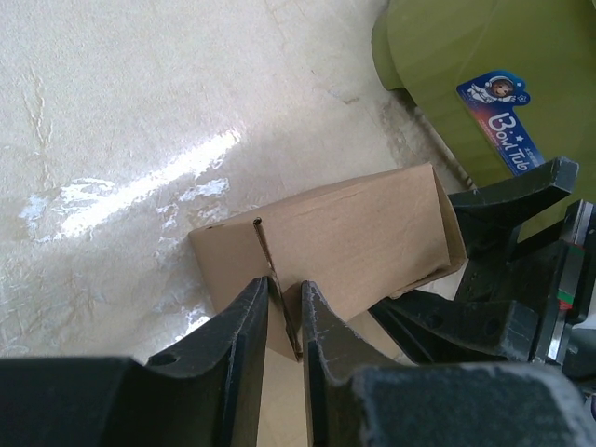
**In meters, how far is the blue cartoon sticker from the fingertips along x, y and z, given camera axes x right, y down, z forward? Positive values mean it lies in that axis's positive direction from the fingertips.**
0.142, -0.118, 0.108

